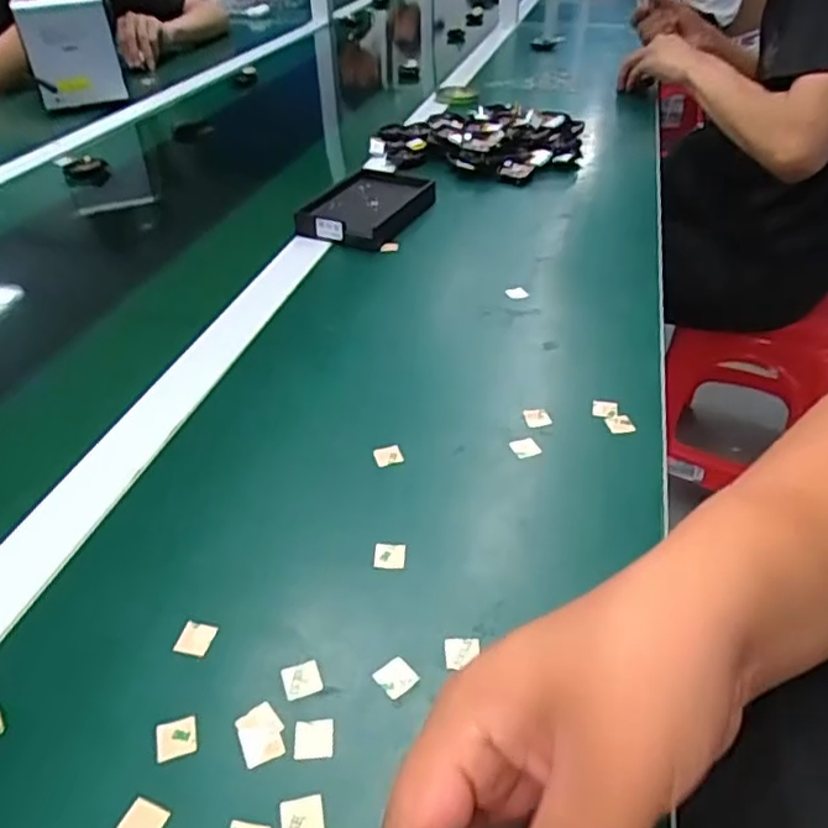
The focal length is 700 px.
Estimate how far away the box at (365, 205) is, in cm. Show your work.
Endpoints: (296, 233), (434, 183)
Physical size ≈ 14.8 cm
Size in the image = sqrt((434 - 296)^2 + (233 - 183)^2) = 147 px
Distance from the camera = focal length * physical size / size in the image = 700 * 14.8 / 147 = 70.5 cm
